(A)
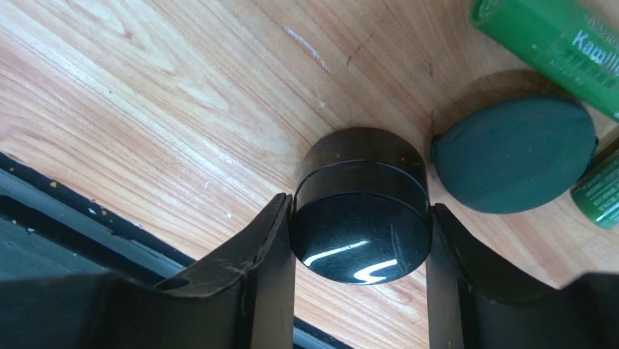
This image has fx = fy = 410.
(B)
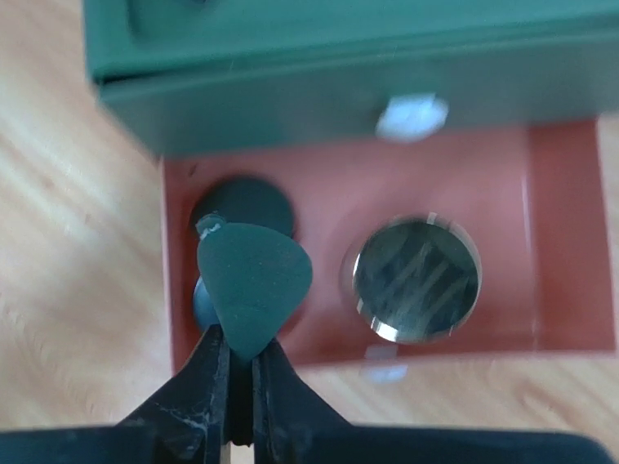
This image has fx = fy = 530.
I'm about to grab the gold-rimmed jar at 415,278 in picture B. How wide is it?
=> About 5.4 cm.
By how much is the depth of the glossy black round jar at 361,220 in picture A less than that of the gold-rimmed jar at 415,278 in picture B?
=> 10.8 cm.
